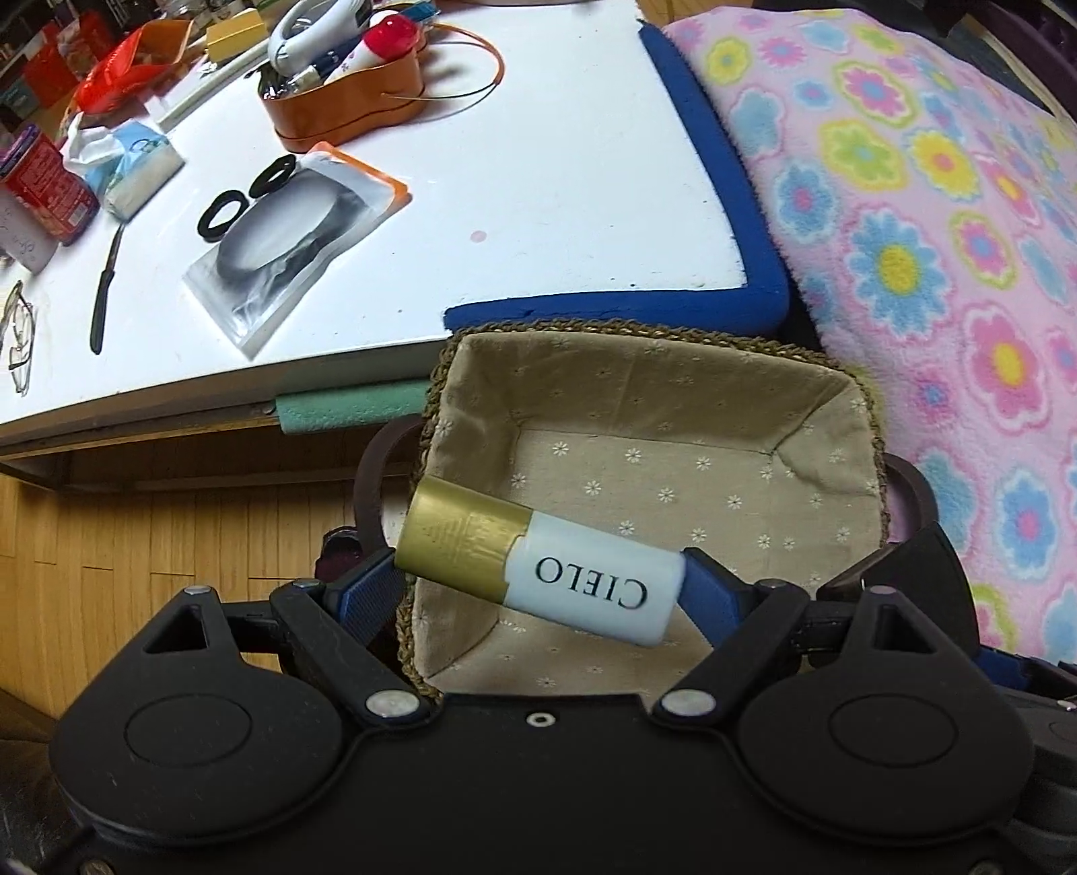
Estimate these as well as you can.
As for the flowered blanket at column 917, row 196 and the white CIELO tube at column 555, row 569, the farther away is the flowered blanket.
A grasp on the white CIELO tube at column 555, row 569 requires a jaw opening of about 27 millimeters.
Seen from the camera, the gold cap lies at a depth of 130 millimeters.
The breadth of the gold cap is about 29 millimeters.
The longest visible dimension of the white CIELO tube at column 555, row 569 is 76 millimeters.
